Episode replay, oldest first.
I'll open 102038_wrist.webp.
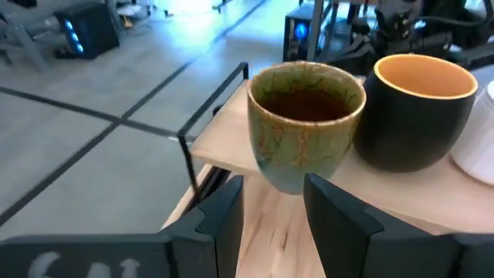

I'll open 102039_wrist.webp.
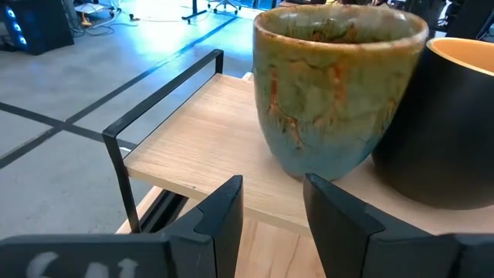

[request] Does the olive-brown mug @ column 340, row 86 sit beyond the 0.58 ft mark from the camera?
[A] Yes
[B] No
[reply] [B] No
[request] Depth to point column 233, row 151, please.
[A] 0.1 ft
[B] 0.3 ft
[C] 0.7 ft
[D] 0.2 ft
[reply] [C] 0.7 ft
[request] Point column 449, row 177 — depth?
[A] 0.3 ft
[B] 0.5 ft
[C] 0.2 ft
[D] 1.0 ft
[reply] [B] 0.5 ft
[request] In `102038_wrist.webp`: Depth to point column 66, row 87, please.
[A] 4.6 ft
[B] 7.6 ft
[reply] [B] 7.6 ft
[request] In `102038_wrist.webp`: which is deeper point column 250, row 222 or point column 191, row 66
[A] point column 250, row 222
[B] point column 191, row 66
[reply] [B] point column 191, row 66
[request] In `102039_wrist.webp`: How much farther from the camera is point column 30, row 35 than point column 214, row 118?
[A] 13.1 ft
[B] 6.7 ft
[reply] [B] 6.7 ft
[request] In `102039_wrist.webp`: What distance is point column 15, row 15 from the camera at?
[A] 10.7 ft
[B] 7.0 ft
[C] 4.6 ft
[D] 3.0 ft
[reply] [B] 7.0 ft
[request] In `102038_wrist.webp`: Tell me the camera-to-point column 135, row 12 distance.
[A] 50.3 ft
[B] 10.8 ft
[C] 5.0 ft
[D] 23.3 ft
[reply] [B] 10.8 ft
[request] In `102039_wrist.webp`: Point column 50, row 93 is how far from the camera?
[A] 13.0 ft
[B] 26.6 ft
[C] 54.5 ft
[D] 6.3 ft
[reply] [D] 6.3 ft
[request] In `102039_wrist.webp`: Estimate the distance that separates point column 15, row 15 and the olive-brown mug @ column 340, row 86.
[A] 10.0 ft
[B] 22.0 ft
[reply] [A] 10.0 ft
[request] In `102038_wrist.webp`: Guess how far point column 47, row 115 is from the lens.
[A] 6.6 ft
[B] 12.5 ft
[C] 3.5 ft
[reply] [A] 6.6 ft
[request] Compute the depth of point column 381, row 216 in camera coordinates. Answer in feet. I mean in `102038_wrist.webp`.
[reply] 0.2 ft
